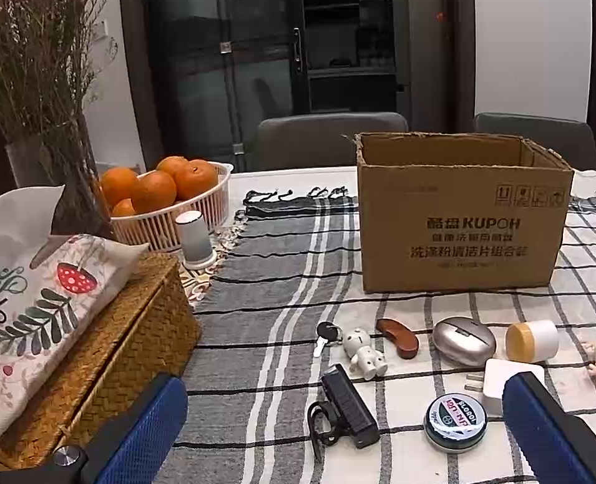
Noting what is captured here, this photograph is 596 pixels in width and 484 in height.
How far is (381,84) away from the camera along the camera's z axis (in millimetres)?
2077

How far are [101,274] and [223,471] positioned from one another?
186 millimetres

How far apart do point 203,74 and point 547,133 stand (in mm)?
1494

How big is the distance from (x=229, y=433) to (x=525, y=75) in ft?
5.67

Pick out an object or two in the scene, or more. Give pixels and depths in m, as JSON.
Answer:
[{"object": "floral cover", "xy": [56, 341], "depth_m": 0.232}, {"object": "black clip light", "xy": [345, 415], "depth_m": 0.264}, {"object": "small white cylinder", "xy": [195, 238], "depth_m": 0.513}, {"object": "silver oval case", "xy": [465, 339], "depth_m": 0.308}, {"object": "round tin", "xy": [453, 420], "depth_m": 0.247}, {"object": "open cardboard box", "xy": [465, 216], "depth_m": 0.360}]

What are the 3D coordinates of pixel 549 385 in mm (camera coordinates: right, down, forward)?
(221, 127, 270)

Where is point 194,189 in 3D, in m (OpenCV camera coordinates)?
(-0.160, -0.081, 0.575)

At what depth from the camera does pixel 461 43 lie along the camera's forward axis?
1.34 meters

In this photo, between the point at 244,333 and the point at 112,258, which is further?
the point at 244,333

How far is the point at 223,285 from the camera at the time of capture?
480mm

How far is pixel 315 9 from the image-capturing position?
195.4 cm

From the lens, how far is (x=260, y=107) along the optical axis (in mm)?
1733

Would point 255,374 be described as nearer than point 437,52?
Yes

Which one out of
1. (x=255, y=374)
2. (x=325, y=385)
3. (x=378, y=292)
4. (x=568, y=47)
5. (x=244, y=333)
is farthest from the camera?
(x=568, y=47)

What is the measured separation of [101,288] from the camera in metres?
0.29

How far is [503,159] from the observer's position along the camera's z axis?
1.505ft

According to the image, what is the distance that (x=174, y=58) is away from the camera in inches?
65.23

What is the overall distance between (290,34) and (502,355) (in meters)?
1.61
